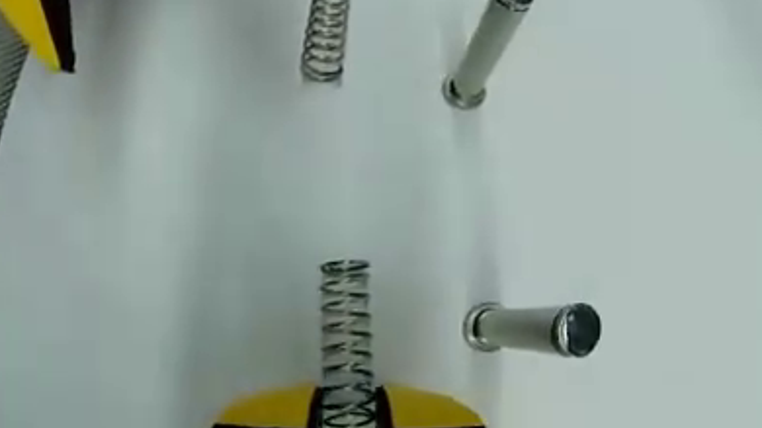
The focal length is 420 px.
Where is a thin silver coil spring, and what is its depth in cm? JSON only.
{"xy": [346, 278], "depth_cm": 13.3}
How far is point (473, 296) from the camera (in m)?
0.131
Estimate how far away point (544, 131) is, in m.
0.148
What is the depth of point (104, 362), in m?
0.124
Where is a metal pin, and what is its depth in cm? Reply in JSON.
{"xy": [464, 88], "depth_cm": 14.3}
